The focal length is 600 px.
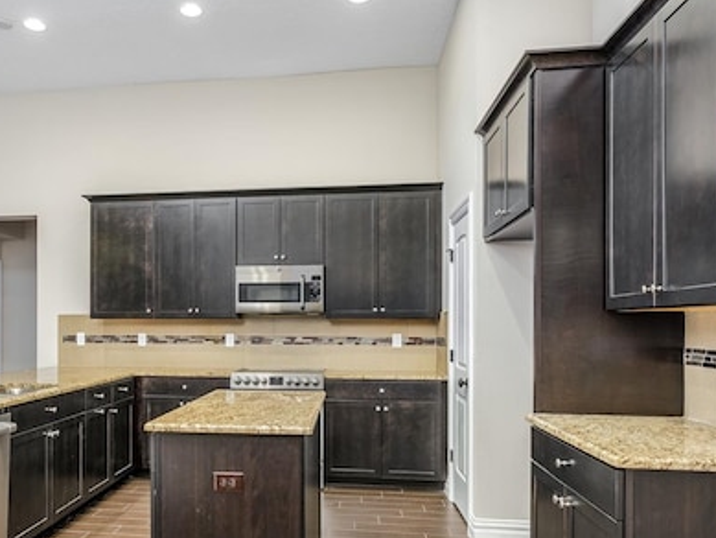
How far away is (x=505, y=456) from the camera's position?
3.78 meters

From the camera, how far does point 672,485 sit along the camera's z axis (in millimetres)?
1927

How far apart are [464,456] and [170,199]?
126 inches

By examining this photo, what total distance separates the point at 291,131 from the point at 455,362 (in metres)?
2.58

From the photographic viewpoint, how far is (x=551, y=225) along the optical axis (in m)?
2.80

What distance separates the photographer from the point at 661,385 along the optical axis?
2744 millimetres

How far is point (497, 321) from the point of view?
3.81 meters

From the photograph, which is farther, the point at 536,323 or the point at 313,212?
the point at 313,212

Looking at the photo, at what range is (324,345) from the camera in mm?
5402

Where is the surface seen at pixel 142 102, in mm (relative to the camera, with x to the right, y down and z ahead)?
(-2066, -1589, 5654)

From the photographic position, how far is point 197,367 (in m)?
5.38

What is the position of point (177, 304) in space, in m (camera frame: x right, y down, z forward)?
(-1.60, 0.32, 5.14)

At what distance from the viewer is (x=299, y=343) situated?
17.8 ft

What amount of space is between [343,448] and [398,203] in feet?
6.74

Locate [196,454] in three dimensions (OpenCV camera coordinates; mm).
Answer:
(-665, 760, 2354)

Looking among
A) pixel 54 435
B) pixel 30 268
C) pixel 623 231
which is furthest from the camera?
pixel 30 268

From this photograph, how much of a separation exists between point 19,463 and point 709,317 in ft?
11.1

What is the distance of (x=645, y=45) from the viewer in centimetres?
250

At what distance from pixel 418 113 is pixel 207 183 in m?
2.00

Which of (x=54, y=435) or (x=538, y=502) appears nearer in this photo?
(x=538, y=502)

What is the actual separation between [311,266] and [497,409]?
2022 mm

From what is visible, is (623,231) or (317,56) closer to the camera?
(623,231)

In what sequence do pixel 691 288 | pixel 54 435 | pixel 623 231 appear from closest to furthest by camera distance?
pixel 691 288 < pixel 623 231 < pixel 54 435
